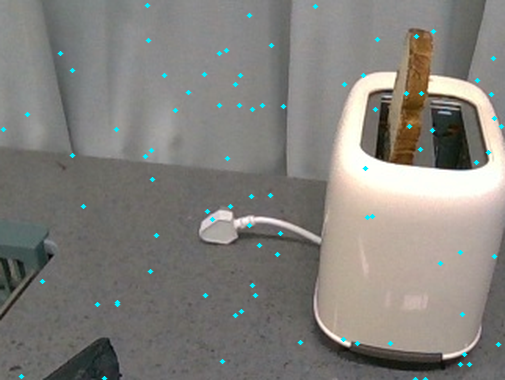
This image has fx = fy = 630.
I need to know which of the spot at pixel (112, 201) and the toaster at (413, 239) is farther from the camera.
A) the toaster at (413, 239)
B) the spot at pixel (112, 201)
B
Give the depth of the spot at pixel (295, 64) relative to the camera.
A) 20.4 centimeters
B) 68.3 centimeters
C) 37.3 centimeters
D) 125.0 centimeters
B
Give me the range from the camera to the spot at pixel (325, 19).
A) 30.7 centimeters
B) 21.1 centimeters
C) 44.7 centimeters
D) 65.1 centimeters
D
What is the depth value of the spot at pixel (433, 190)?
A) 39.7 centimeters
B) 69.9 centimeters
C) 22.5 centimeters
A
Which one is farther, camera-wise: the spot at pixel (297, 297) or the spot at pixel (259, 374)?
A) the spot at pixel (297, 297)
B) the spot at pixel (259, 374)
A
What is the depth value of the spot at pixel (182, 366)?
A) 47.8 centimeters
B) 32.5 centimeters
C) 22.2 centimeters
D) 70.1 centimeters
A
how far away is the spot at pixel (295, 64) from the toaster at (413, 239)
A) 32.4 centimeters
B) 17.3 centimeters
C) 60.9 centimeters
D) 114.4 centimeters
A
